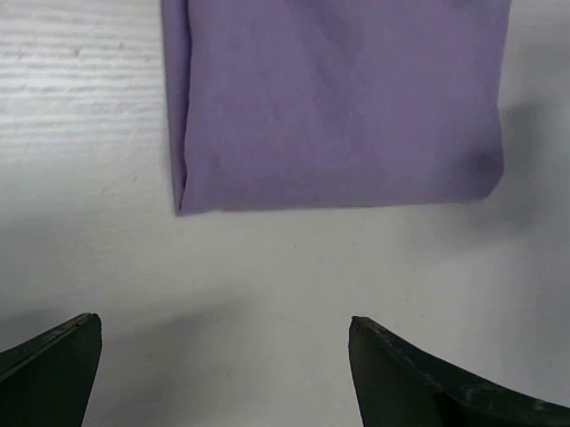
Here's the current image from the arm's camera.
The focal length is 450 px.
Approach-axis distance from fingertips to the purple cloth at (308, 102), please. In inches, please. -> 5.1 inches in the pointing direction.
So is the purple cloth at (308, 102) left of the fingers, or right of them? -> I'd say right.
